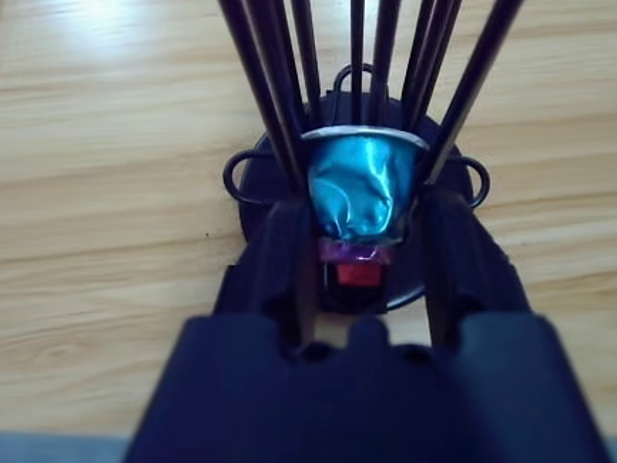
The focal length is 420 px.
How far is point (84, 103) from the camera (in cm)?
21.4
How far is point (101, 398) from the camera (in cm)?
17.7
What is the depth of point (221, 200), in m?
0.204
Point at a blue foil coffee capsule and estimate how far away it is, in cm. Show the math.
Position in the image: (359, 164)
Edges: (365, 127), (365, 244)
Size in pixels = 244 - 127 = 117 px
Actual size ~ 2.8 cm
Distance from the camera = focal length * actual size / size in pixels = 420 * 2.8 / 117 = 10.1 cm
